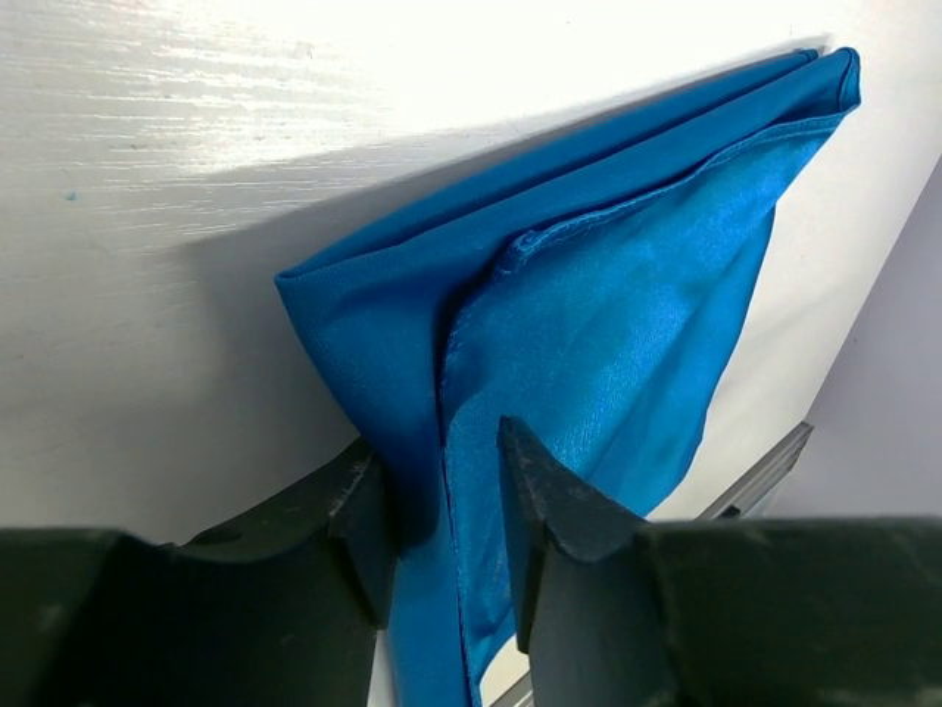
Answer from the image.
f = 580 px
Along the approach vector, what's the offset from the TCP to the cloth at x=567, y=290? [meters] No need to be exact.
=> roughly 0.03 m
